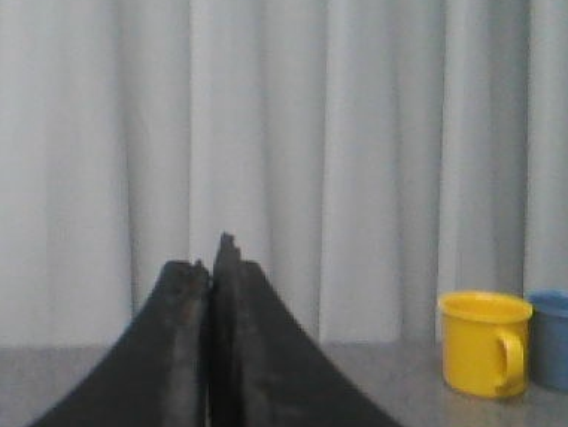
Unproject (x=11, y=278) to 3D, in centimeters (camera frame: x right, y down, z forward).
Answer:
(-27.6, 6.6, 72.9)

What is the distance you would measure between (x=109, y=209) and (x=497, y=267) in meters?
0.40

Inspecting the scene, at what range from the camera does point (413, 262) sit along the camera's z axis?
2.570 feet

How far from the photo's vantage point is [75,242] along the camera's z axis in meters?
0.73

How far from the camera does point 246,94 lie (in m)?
0.72

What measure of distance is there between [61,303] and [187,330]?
67.7 cm

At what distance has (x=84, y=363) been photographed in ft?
2.30

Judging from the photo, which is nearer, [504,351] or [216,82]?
[504,351]

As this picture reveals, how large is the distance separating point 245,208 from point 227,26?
0.18 meters

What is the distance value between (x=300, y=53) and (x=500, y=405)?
363 mm

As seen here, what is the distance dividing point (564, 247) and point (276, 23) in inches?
14.53

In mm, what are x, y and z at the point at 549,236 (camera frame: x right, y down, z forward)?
(266, 21, 777)

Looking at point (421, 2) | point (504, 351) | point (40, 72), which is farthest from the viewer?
point (421, 2)

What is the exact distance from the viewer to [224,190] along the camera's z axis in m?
0.73

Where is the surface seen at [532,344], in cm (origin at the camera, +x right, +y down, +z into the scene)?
(21.2, 11.0, 67.0)

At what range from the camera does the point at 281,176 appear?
0.75 metres

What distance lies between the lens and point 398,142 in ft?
2.49

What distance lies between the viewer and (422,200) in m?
0.77

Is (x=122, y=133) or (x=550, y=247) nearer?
(x=122, y=133)

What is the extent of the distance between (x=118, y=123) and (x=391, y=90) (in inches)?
10.85

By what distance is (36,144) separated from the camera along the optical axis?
0.71 m

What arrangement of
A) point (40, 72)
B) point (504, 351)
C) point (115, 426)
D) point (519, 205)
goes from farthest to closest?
point (519, 205), point (40, 72), point (504, 351), point (115, 426)

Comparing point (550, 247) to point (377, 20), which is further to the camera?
point (550, 247)
